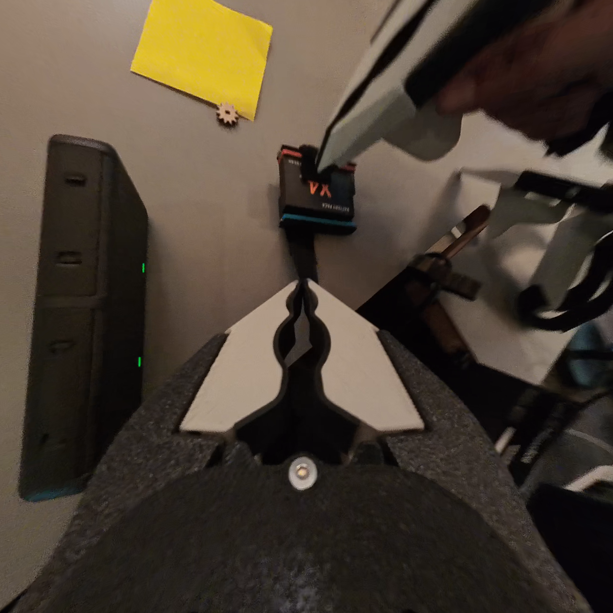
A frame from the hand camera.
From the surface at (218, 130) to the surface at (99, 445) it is 19.0 cm.
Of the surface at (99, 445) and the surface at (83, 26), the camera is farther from the surface at (83, 26).
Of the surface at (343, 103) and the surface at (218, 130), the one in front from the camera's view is the surface at (343, 103).
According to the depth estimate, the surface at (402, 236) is 22.0 cm from the camera.
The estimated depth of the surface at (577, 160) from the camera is 32.8 cm.
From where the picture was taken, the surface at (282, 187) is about 16.8 cm away.
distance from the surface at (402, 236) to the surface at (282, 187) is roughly 11.2 cm
